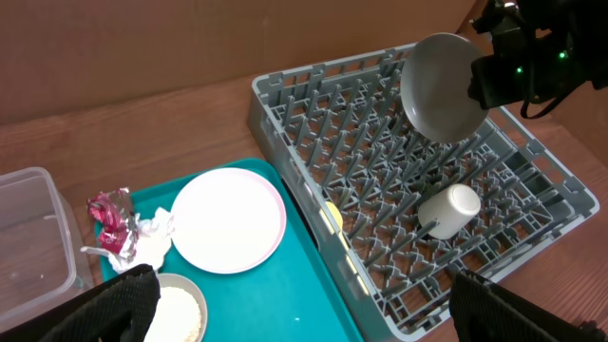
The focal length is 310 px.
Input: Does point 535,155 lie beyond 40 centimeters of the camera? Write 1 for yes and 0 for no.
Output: 1
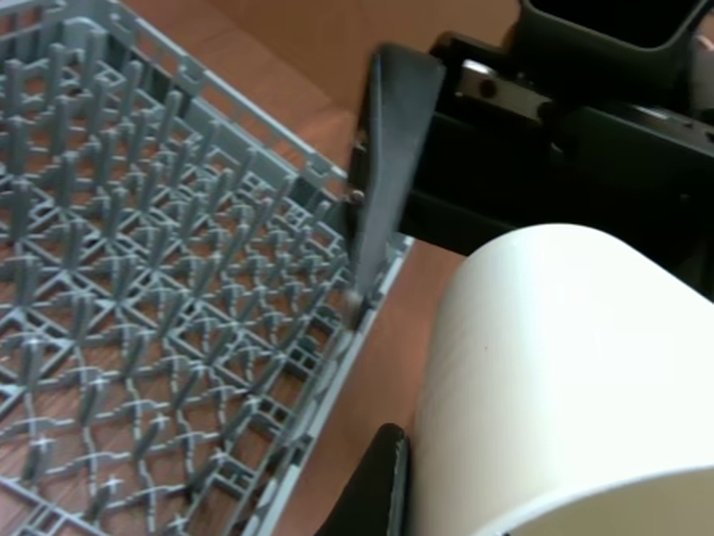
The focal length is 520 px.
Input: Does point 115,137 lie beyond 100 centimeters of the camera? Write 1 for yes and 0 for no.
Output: 0
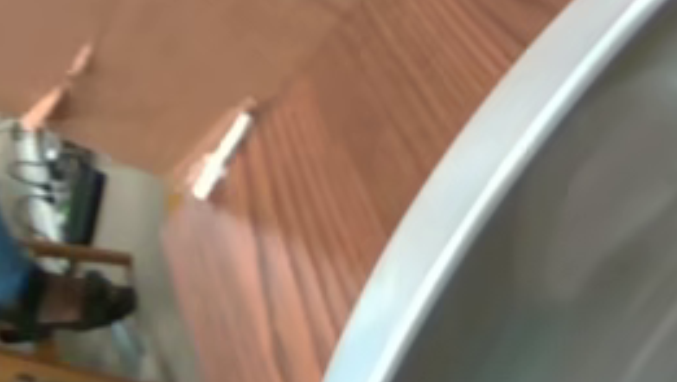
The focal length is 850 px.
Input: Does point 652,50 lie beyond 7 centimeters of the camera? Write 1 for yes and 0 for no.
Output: 1
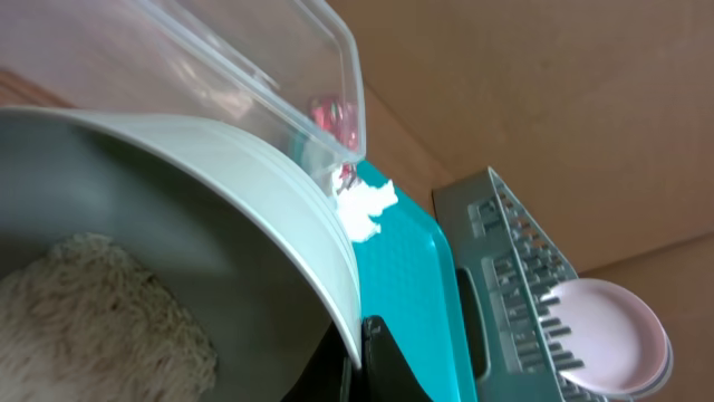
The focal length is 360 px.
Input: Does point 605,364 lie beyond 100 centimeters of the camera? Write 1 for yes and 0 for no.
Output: 0
